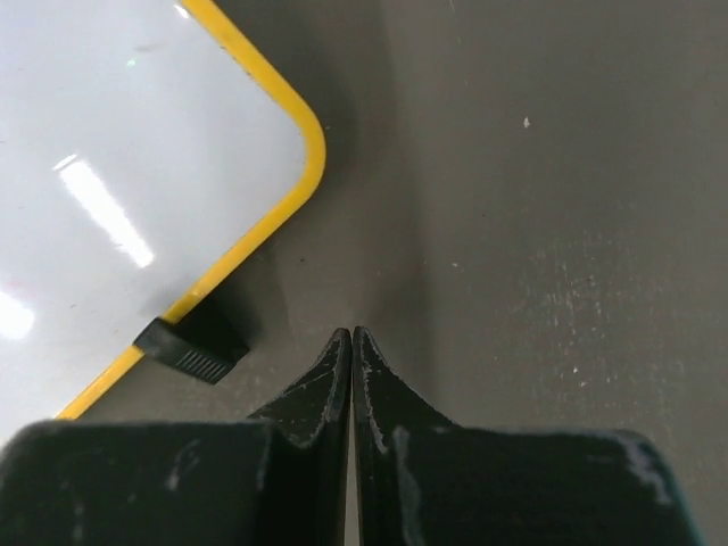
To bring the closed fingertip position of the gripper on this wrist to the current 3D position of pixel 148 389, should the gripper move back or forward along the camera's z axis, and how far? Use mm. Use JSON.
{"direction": "forward", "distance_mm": 38}

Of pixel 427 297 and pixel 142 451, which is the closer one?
pixel 142 451

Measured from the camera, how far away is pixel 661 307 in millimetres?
144

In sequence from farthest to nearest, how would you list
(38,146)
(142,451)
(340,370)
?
1. (38,146)
2. (340,370)
3. (142,451)

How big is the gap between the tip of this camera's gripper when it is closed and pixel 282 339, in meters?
0.036

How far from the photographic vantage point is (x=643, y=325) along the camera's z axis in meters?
0.145

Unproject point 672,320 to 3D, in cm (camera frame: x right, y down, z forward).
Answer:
(10.0, 1.4, 14.3)

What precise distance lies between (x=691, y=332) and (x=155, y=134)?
181 millimetres

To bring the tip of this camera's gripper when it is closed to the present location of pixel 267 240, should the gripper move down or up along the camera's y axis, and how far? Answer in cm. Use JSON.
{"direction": "up", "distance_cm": 3.4}

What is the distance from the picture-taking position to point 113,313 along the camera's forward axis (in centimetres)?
15.6

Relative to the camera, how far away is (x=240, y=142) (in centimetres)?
14.0

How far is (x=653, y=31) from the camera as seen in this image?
137mm

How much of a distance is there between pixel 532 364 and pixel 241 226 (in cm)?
11.0

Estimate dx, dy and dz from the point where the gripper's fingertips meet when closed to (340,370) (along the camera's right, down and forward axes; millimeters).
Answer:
(-2, 2, -44)

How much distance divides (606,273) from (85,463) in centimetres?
15.3

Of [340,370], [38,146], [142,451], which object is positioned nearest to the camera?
[142,451]

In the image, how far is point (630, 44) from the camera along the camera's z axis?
0.139 m

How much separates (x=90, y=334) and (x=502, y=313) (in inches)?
5.73

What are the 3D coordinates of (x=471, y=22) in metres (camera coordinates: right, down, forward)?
(0.036, -0.085, 0.147)

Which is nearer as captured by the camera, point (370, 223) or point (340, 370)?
point (340, 370)

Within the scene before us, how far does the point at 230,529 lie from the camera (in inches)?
1.19

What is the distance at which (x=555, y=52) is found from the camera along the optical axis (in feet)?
0.469

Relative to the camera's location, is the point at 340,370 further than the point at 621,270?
No

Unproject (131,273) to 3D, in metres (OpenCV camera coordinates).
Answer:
(-0.079, -0.001, 0.151)

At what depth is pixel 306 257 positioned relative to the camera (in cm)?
16.6

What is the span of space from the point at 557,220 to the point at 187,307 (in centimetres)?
12.9

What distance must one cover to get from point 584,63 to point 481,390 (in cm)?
11.4
